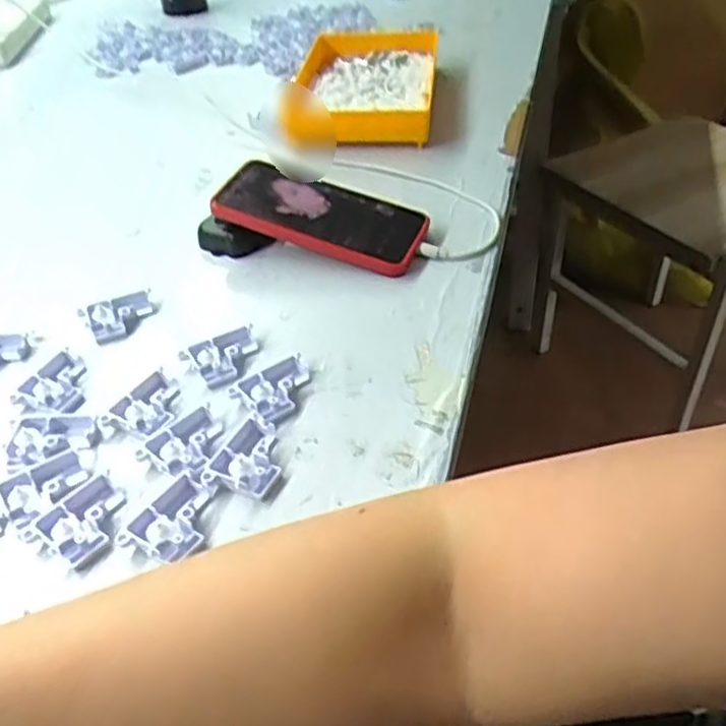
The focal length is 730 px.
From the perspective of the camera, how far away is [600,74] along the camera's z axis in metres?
1.29

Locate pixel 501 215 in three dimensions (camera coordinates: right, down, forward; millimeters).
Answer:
(113, -120, 591)

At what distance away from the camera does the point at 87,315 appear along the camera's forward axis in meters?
0.51

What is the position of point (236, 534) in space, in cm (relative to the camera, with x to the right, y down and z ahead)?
(-6.5, 8.8, 37.5)

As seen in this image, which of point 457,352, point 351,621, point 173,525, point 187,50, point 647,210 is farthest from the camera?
point 647,210

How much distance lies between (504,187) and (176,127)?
361 mm

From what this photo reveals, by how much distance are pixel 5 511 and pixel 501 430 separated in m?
1.29

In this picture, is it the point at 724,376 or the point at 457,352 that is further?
the point at 724,376

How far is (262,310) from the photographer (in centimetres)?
52.6

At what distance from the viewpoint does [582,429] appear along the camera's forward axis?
160.7cm

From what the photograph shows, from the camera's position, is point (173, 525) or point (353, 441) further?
point (353, 441)

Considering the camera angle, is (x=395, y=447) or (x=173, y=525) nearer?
(x=173, y=525)

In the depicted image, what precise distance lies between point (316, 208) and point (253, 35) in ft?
1.81

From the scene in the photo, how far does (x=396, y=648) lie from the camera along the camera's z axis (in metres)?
0.23

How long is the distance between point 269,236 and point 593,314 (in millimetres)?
1004

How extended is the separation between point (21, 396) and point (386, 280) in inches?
10.15

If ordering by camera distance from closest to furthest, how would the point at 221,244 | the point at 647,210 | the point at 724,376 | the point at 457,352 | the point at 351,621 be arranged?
1. the point at 351,621
2. the point at 457,352
3. the point at 221,244
4. the point at 647,210
5. the point at 724,376

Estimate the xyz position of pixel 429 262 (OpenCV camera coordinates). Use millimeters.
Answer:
(50, -76, 548)

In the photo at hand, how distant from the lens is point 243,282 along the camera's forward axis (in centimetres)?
55.9

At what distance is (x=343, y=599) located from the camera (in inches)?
9.11

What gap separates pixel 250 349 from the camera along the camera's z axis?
0.49 m

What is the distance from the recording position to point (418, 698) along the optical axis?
237mm

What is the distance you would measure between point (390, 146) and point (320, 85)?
5.50 inches
